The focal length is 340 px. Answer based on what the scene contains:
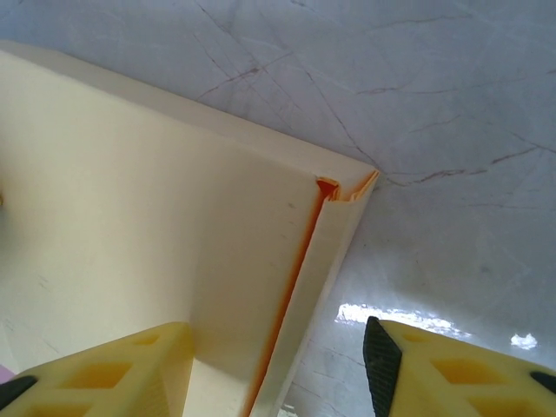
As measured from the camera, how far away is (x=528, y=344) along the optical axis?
9.4cm

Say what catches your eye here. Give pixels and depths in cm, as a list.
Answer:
- table [452, 130]: 9.1 cm

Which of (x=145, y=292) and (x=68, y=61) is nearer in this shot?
(x=145, y=292)

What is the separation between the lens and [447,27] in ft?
0.283

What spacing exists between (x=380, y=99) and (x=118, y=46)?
0.106 m

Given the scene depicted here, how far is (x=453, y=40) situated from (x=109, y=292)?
0.423ft

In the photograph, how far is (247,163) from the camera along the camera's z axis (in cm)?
7.9

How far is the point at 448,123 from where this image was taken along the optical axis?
0.091 metres

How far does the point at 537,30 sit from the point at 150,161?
10.1 cm

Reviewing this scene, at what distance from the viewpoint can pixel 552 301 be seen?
0.089 metres

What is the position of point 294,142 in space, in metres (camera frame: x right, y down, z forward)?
(0.006, -0.020, 0.100)

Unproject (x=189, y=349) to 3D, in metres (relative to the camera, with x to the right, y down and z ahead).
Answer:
(-0.023, 0.038, 0.091)

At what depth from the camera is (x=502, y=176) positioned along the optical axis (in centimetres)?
8.8

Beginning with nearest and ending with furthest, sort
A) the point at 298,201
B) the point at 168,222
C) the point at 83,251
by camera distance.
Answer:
the point at 298,201 < the point at 168,222 < the point at 83,251

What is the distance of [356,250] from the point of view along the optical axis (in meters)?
0.111

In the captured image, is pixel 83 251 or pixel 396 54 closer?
pixel 396 54

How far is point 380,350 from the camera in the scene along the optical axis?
80mm
